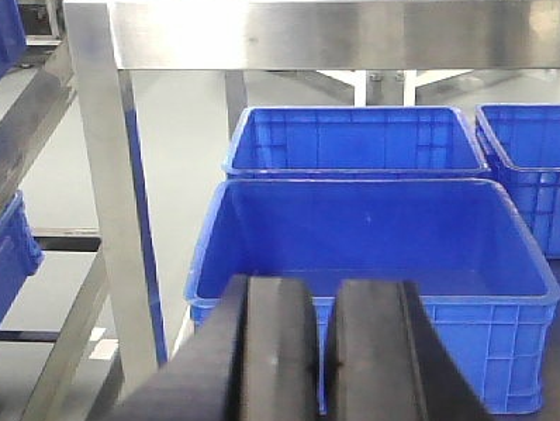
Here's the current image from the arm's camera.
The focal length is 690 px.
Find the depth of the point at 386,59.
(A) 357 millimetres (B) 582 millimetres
B
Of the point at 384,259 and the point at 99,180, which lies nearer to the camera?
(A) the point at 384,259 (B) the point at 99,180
B
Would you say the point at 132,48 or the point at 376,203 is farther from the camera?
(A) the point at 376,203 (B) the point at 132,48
A
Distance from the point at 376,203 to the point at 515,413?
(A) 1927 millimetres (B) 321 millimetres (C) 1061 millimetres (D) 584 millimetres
B
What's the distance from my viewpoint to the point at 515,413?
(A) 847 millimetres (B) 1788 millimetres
A
